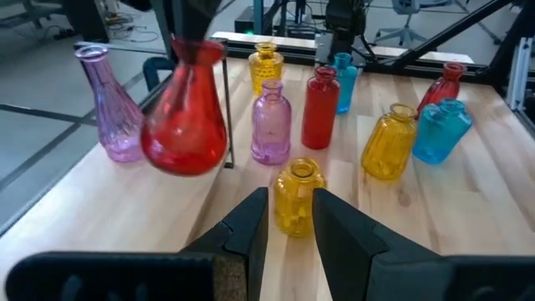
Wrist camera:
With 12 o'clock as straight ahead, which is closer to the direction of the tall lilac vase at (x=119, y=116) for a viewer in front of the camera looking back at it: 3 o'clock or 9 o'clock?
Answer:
3 o'clock
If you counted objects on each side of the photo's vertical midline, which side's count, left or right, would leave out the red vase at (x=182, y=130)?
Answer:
Right
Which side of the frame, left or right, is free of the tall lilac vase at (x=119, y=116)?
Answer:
Right
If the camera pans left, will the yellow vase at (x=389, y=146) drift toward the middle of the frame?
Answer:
No
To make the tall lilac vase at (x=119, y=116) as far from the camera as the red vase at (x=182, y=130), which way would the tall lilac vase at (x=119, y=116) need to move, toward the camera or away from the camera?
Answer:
Toward the camera
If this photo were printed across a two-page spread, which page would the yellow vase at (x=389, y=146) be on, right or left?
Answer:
Right
